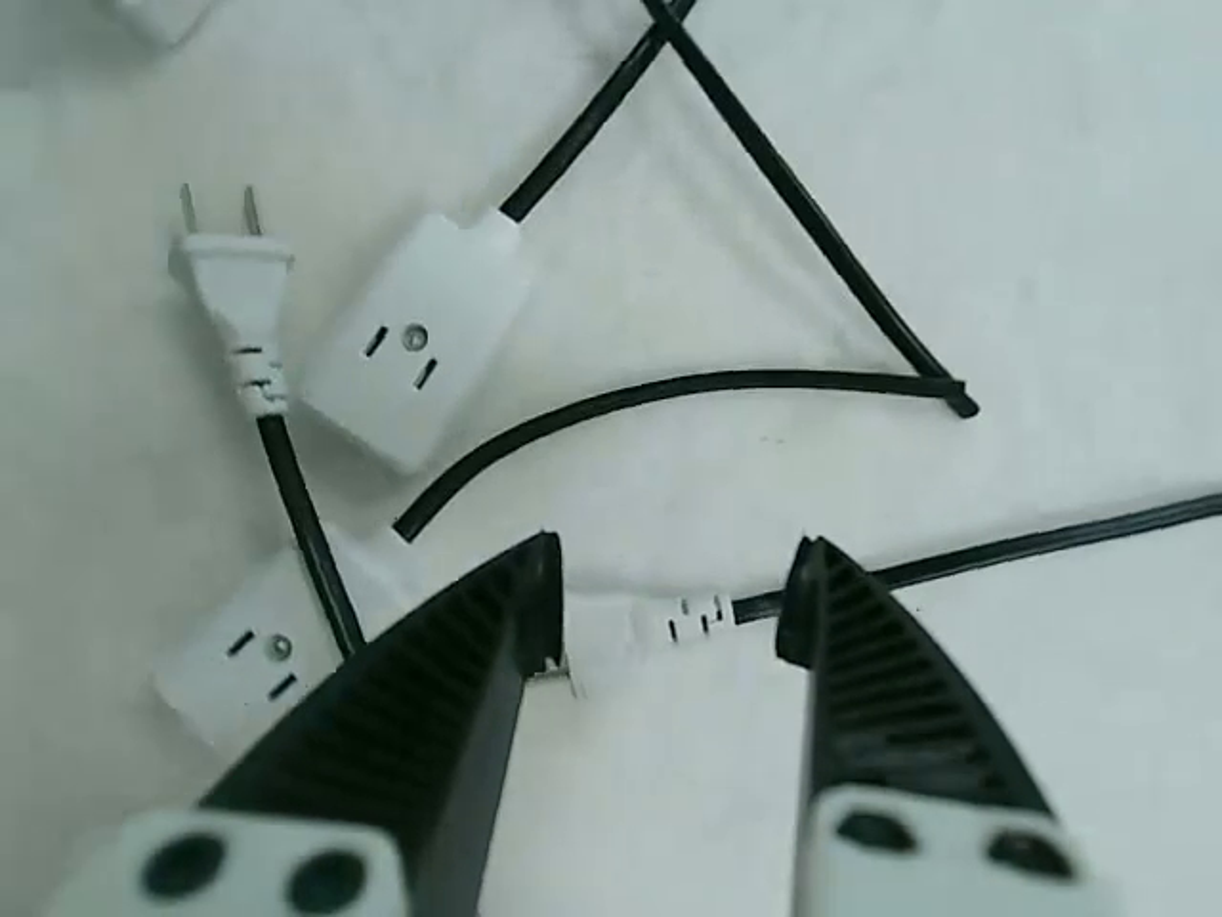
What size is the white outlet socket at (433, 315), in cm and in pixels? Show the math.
True span ≈ 5.8 cm
Opposite edges: (353, 437), (501, 214)
Span in pixels = √((501 − 353)² + (437 − 214)²) = 268 px
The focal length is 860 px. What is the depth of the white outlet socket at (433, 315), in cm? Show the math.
Depth = focal length × true span / span in pixels = 860 × 5.8 / 268 = 18.6 cm
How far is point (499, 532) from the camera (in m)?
0.190
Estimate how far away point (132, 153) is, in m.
0.190
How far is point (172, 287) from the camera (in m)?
0.189
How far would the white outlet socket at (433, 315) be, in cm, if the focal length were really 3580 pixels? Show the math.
Depth = focal length × true span / span in pixels = 3580 × 5.8 / 268 = 77.5 cm
